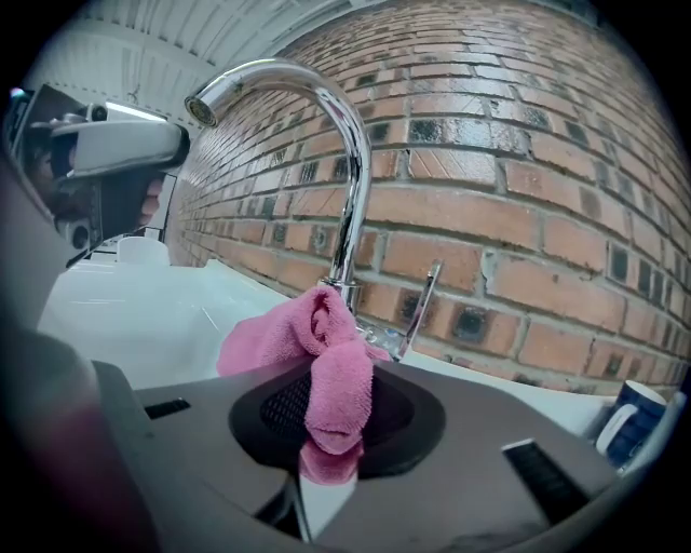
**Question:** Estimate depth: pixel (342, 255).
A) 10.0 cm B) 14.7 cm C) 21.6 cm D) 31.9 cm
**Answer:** B

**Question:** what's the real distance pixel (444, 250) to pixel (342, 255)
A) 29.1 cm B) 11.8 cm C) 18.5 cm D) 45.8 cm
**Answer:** B

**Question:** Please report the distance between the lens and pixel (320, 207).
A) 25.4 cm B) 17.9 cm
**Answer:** A

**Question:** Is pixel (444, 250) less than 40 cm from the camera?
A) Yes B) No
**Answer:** A

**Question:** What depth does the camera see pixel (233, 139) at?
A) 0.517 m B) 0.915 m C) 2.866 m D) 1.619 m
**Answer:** A

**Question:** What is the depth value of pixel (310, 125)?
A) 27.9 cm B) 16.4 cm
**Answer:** A

